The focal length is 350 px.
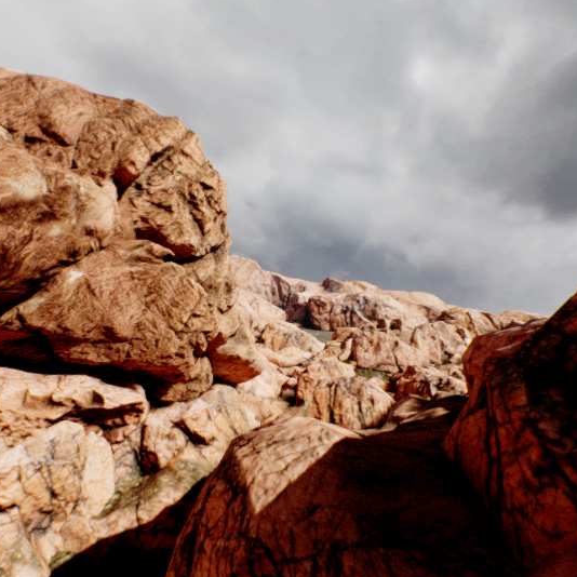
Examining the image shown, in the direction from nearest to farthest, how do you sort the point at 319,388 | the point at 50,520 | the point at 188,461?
the point at 50,520, the point at 188,461, the point at 319,388

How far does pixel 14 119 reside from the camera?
26917 millimetres

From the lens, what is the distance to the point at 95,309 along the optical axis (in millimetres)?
23957

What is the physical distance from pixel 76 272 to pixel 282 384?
102ft

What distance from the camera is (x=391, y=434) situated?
18.3 metres

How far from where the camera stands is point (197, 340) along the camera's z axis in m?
30.3

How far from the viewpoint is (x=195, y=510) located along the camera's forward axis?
13.9 meters

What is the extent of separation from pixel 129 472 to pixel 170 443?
3.87 meters

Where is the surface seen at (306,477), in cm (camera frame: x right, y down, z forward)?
(60, 635, 1125)

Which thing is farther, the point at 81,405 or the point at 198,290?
the point at 198,290

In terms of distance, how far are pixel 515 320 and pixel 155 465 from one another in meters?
66.9

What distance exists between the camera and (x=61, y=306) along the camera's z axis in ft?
75.2

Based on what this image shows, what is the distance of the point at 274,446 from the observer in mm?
13263

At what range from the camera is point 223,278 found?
34.5 metres

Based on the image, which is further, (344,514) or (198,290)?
(198,290)

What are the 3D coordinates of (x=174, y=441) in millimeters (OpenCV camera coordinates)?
(-9911, 13400, 29649)

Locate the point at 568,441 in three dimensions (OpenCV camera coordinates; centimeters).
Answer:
(651, 357, 770)

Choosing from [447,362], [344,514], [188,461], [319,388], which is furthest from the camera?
[447,362]

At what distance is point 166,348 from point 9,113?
68.6 ft

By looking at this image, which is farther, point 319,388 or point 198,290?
point 319,388

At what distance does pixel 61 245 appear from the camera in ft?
74.7

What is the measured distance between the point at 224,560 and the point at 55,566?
1853 cm

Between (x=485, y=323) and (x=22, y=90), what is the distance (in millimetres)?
74673
